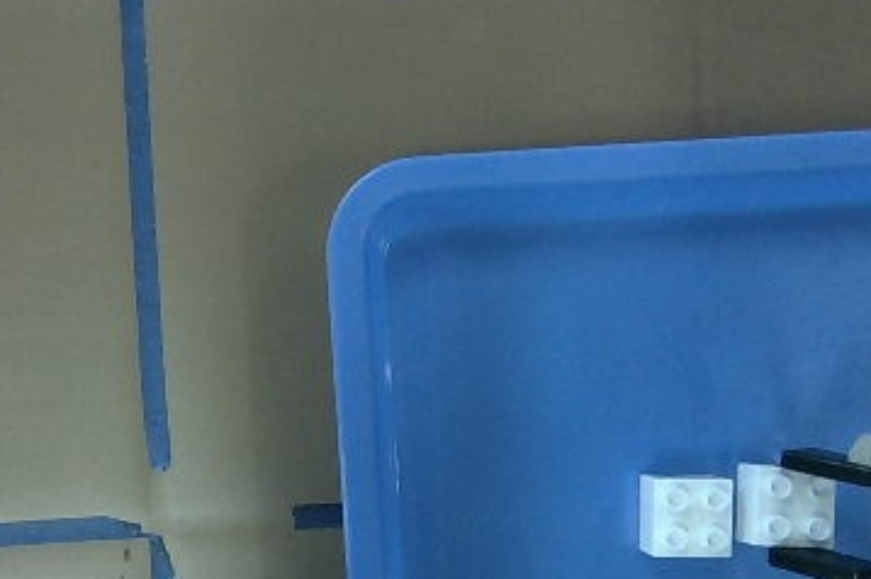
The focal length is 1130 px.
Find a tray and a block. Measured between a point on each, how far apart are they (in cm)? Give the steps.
Tray: pixel (568, 324), depth ≈ 47.5 cm
Block: pixel (684, 509), depth ≈ 45.5 cm
Difference in the image plane ≈ 8.7 cm
Depth difference = 47.5 - 45.5 = 2.0 cm
Distance = √(difference in the image plane² + depth difference²) = √(8.7² + 2.0²) = 8.9 cm
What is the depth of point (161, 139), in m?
0.476
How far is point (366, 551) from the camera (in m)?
0.444
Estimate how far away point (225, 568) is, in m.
0.477
